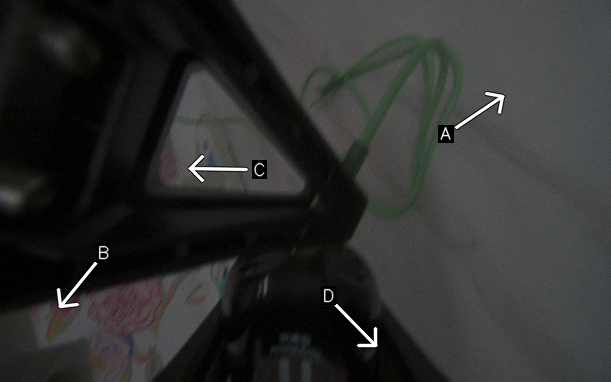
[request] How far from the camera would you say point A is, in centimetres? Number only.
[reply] 12.2
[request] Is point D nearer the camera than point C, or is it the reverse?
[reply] point D
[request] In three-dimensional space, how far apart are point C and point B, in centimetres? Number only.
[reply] 35.7
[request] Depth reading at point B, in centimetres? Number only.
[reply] 43.3
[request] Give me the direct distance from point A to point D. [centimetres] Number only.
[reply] 14.2
